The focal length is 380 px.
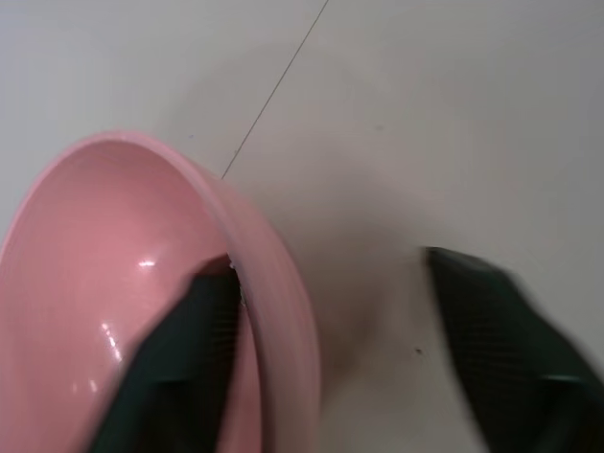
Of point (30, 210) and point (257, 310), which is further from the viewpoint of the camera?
point (30, 210)

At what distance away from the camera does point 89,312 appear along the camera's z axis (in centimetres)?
15.8

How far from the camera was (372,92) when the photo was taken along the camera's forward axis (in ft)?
0.439

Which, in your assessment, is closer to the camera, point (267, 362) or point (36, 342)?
point (267, 362)

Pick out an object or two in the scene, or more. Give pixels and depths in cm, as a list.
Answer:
- pink bowl (122, 285): 15.9 cm

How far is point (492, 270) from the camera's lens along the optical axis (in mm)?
79

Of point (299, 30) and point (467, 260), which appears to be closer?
point (467, 260)

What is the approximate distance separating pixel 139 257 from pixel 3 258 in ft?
0.156

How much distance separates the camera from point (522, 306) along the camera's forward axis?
0.070 metres

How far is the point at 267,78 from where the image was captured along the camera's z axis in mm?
165

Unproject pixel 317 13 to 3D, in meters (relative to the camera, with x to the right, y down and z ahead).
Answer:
(0.006, -0.087, 0.153)

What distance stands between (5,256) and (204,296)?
0.381 ft

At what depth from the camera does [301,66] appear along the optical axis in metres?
0.155

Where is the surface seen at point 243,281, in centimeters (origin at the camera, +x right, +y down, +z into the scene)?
(-1.2, 1.1, 7.6)

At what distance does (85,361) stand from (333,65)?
0.158m

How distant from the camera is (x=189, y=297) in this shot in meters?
0.072

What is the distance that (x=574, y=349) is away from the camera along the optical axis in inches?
2.60

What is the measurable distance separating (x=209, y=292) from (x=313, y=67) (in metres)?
0.112
